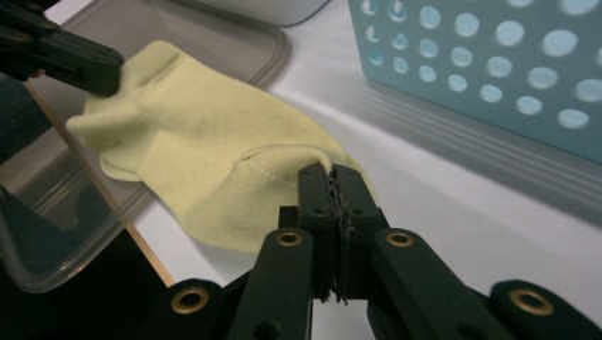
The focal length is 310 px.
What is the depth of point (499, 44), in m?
0.113
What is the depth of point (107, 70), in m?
0.179
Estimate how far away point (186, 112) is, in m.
0.164
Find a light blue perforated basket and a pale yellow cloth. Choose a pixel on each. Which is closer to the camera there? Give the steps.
Light blue perforated basket: at (499, 58), depth: about 11.8 cm
Pale yellow cloth: at (193, 133), depth: about 17.1 cm
Comparison: 11.8 < 17.1
Closer: light blue perforated basket
